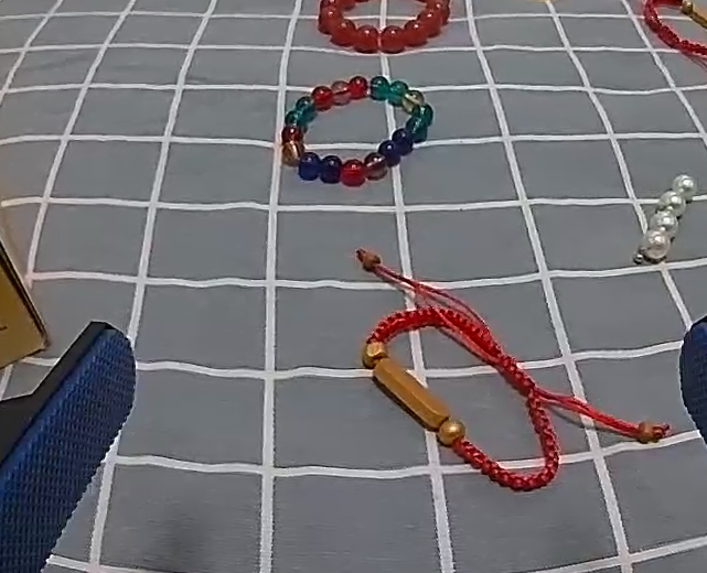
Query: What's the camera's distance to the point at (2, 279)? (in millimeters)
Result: Somewhere near 193 millimeters.
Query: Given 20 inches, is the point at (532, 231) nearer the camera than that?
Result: yes
